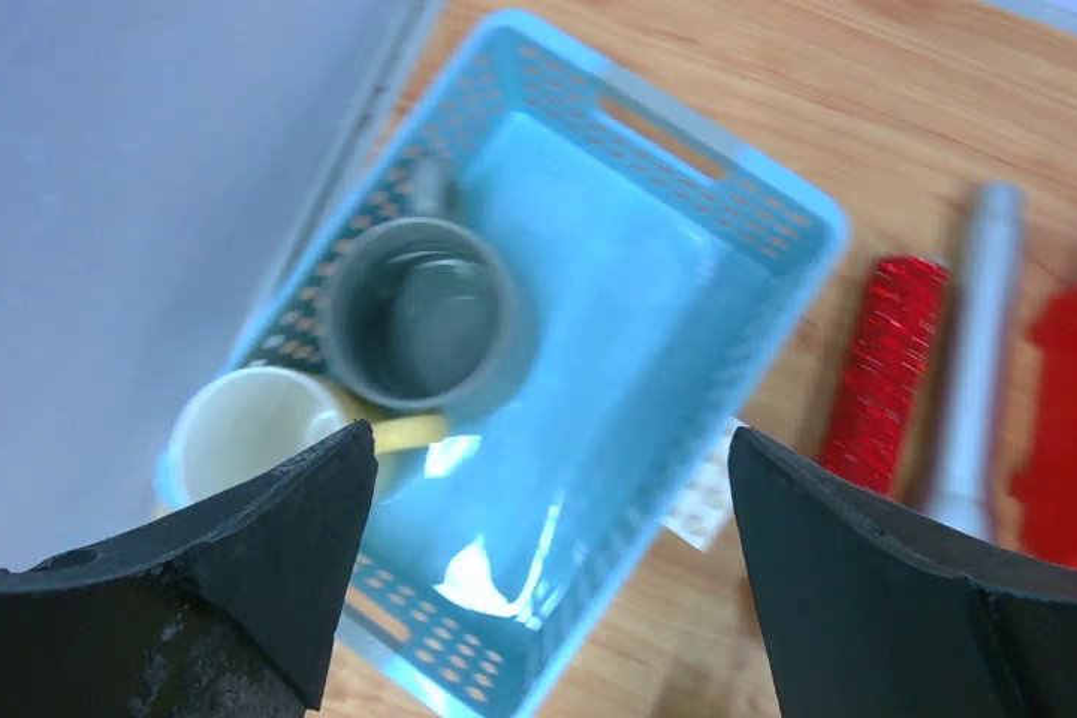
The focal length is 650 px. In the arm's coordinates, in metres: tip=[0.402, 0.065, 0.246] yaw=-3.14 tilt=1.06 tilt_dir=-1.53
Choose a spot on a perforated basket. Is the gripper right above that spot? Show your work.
Perforated basket: pixel (666, 240)
Going straight down, the gripper lands at: (573, 463)
Gap right in the picture ~ 0.054 m
Gap up in the picture ~ 0.134 m
Picture right, in the arm's axes = (cos(yaw), sin(yaw)) = (cos(-3.14), sin(-3.14)) = (-1.000, -0.002)
Picture up, in the arm's axes = (-sin(yaw), cos(yaw)) = (0.002, -1.000)
Move = gap right * picture right + gap up * picture up = 0.054 * (-1.000, -0.002) + 0.134 * (0.002, -1.000) = (-0.054, -0.134) m
Target = tip + move = (0.402, 0.065) + (-0.054, -0.134) = (0.348, -0.069) m
Distance to move = sqrt((-0.054)**2 + (-0.134)**2) = 0.144 m
Lined up (within 0.02 m)? 0.144 >= 0.02, so no
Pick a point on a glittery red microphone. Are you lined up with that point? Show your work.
Glittery red microphone: pixel (892, 340)
Going straight down, the gripper lands at: (573, 463)
Gap right in the picture ~ 0.170 m
Gap up in the picture ~ 0.067 m
Picture right, in the arm's axes = (cos(yaw), sin(yaw)) = (cos(-3.14), sin(-3.14)) = (-1.000, -0.002)
Picture up, in the arm's axes = (-sin(yaw), cos(yaw)) = (0.002, -1.000)
Move = gap right * picture right + gap up * picture up = 0.170 * (-1.000, -0.002) + 0.067 * (0.002, -1.000) = (-0.170, -0.067) m
Target = tip + move = (0.402, 0.065) + (-0.170, -0.067) = (0.232, -0.002) m
Distance to move = sqrt((-0.170)**2 + (-0.067)**2) = 0.183 m
Lined up (within 0.02 m)? 0.183 >= 0.02, so no
